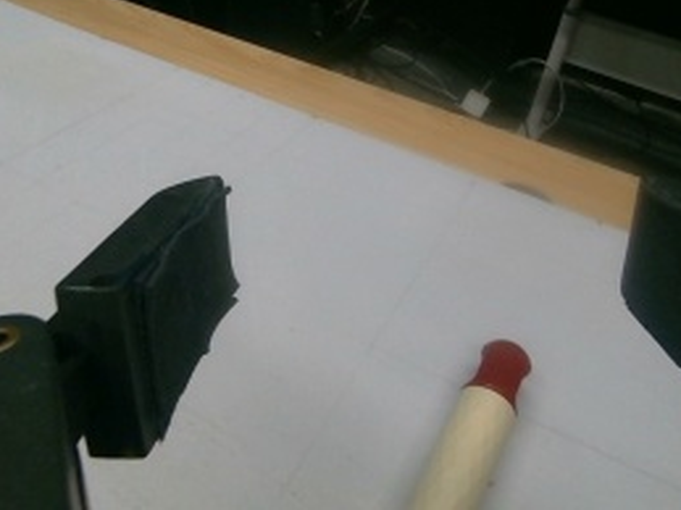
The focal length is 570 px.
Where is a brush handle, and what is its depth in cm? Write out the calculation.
Position in the image: (479, 427)
Opposite edges: (450, 420), (503, 443)
Apparent size = √((503 − 450)² + (443 − 420)²) = 58 px
Actual size ≈ 2.1 cm
Distance from the camera = focal length × actual size ÷ apparent size = 570 × 2.1 ÷ 58 = 20.6 cm
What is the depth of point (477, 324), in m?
0.276
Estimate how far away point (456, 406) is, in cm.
22.3
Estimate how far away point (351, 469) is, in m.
0.214
